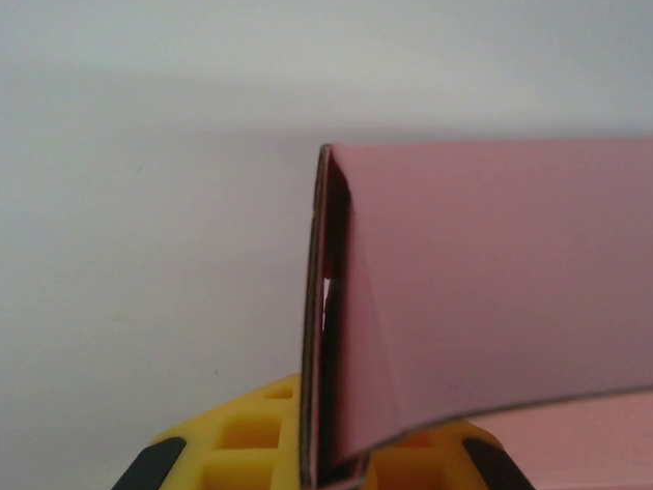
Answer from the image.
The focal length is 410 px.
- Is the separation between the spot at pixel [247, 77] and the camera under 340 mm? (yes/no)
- Yes.
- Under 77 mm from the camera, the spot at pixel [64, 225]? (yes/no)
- No.
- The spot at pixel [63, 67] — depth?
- 203 mm.
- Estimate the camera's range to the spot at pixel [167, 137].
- 197 mm.
